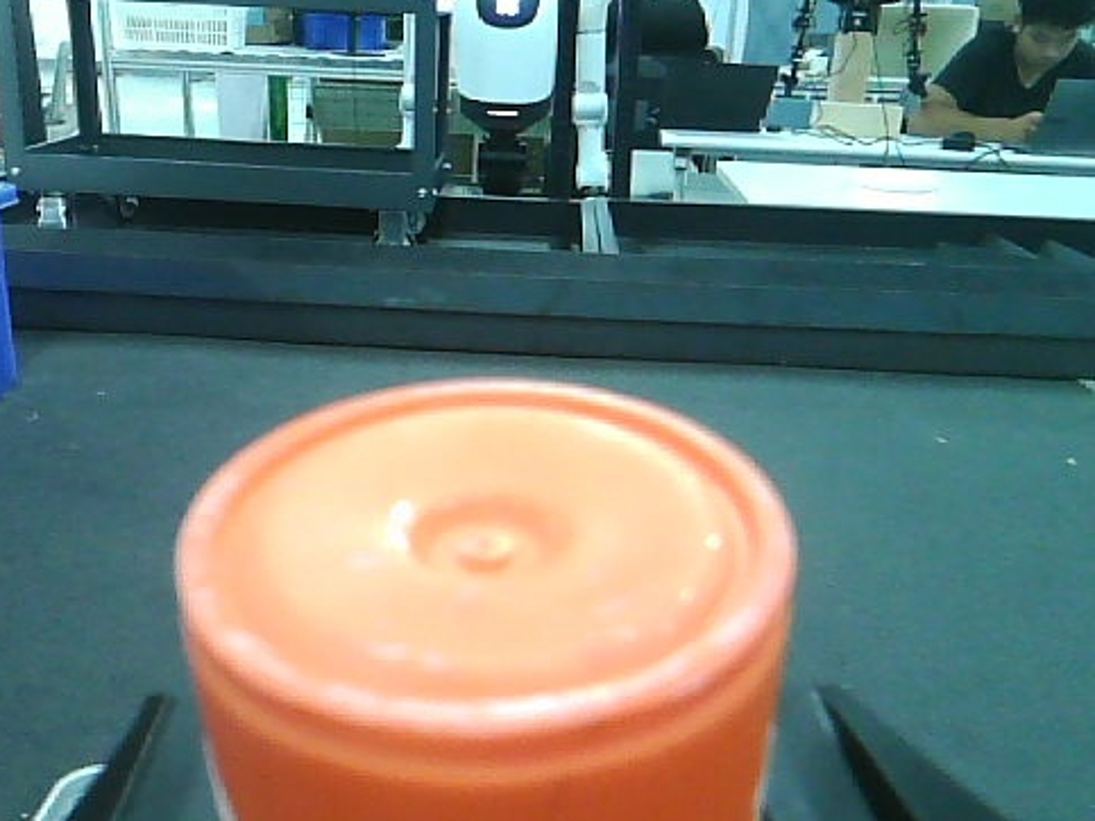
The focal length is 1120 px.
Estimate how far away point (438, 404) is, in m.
0.101
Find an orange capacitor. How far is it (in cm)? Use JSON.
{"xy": [484, 679], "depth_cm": 7.2}
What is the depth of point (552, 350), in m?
1.129
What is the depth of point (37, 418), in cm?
92.9
